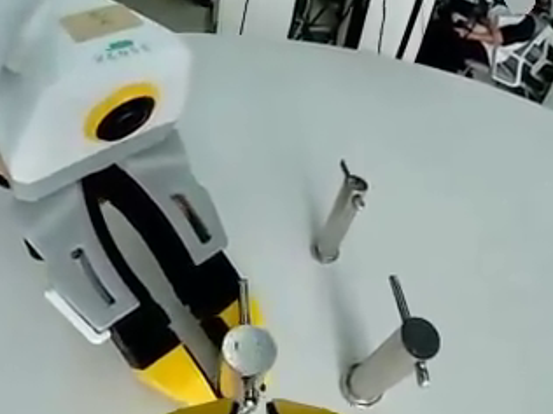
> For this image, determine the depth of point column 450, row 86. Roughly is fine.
Approximately 53 cm
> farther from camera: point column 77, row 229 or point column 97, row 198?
Point column 97, row 198
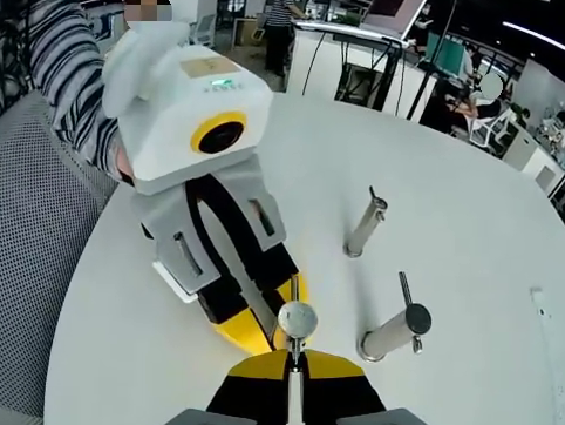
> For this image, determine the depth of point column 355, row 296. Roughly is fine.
Approximately 19 cm
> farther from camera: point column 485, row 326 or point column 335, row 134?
Point column 335, row 134
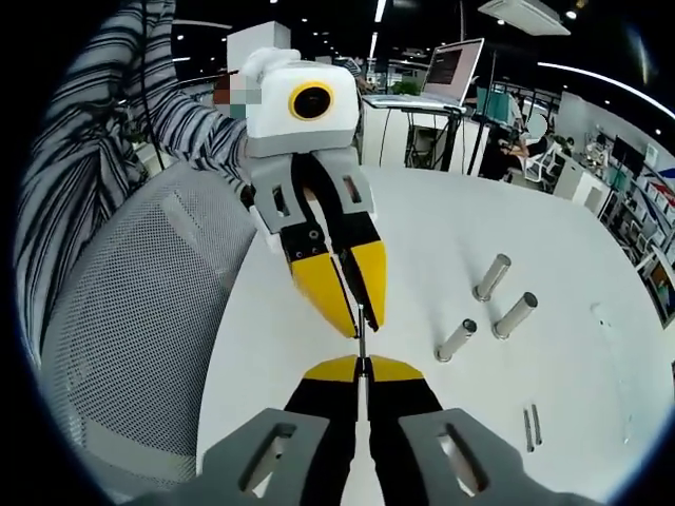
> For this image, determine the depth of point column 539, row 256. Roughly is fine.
Approximately 30 cm
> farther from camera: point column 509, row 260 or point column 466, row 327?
Point column 509, row 260
